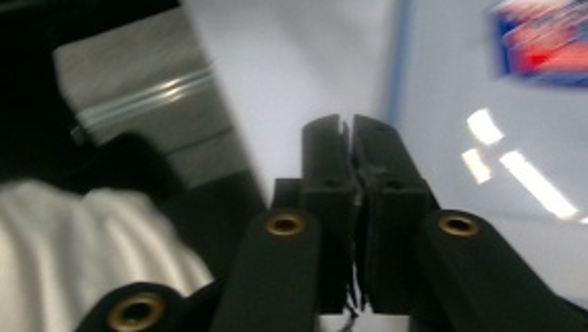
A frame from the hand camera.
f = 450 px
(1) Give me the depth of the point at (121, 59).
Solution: About 143.1 centimeters
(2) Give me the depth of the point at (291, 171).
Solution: About 22.6 centimeters
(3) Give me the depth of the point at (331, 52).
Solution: About 27.9 centimeters
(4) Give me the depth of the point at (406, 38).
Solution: About 27.6 centimeters
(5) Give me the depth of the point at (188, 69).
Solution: About 135.1 centimeters
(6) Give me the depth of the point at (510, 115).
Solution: About 22.5 centimeters
